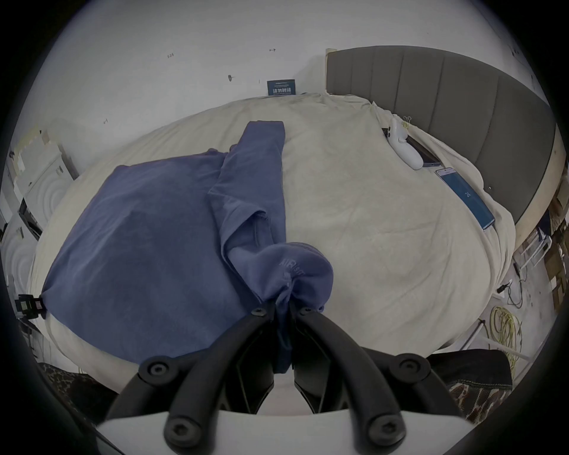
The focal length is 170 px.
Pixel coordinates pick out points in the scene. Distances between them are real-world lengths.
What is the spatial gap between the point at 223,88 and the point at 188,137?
0.691m

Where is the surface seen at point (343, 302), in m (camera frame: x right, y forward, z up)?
(0.049, 0.127, -0.063)

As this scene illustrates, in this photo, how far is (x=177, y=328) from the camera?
0.116 meters

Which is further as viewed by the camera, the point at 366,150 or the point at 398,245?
the point at 366,150

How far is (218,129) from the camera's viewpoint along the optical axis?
1.328 feet

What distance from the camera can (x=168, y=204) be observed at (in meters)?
0.195

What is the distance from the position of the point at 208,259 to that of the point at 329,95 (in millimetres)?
873

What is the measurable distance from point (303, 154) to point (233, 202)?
156 mm

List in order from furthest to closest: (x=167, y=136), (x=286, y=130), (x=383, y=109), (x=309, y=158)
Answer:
(x=167, y=136)
(x=383, y=109)
(x=286, y=130)
(x=309, y=158)

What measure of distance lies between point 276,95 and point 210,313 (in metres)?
1.181

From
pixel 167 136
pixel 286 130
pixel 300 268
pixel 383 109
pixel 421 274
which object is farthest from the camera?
pixel 167 136

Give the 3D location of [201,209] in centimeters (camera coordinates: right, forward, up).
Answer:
(-10.5, 19.4, 2.4)

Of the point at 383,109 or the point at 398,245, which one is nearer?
the point at 398,245

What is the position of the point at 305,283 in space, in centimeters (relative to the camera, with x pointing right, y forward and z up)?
(1.4, 11.0, -3.8)

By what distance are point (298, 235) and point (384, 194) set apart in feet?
0.438

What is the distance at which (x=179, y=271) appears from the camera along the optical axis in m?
0.147

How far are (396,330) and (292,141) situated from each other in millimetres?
333

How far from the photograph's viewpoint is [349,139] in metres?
0.294

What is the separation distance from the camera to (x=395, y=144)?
0.264 metres

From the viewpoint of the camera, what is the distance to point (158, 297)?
0.422ft

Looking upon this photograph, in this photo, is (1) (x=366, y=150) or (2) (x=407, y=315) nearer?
(2) (x=407, y=315)

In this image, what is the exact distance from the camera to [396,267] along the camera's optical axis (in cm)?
13.9

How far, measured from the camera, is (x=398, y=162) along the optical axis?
246 mm
